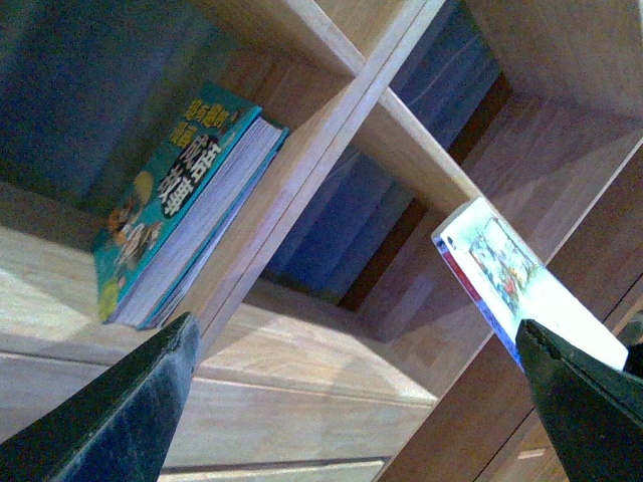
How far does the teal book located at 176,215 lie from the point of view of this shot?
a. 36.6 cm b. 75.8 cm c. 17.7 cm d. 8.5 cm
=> a.
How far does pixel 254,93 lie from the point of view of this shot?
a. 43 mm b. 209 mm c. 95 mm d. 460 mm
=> d.
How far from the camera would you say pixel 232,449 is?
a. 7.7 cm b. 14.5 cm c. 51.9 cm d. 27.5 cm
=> c.
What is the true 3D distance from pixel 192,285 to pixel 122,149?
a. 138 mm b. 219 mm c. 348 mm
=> c.
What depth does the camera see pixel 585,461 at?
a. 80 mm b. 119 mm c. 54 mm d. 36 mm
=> a.
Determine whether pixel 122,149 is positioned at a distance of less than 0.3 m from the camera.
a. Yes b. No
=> b.
